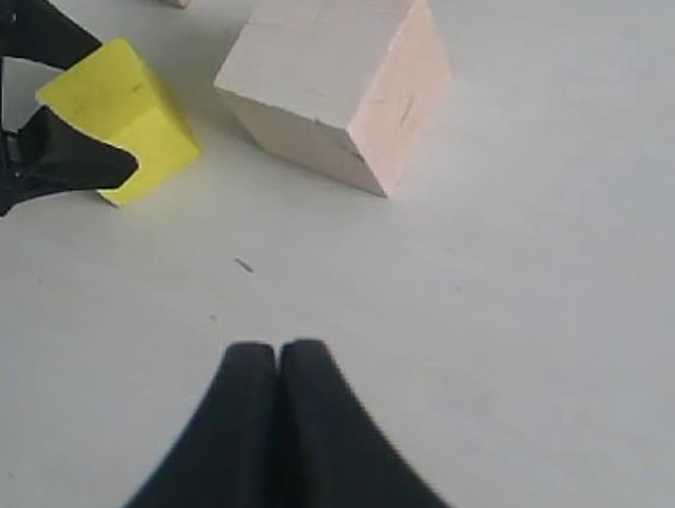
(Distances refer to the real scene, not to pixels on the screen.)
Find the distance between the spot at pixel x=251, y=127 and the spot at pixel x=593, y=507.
23.9 cm

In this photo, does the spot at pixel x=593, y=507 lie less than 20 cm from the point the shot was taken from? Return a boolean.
false

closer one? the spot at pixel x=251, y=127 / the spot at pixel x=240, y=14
the spot at pixel x=251, y=127

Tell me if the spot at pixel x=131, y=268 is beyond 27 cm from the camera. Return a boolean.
true

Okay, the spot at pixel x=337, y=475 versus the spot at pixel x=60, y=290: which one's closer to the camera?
the spot at pixel x=337, y=475

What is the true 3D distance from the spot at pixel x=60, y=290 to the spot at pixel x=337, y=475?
44.3 cm

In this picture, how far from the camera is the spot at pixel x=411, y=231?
44.8 cm

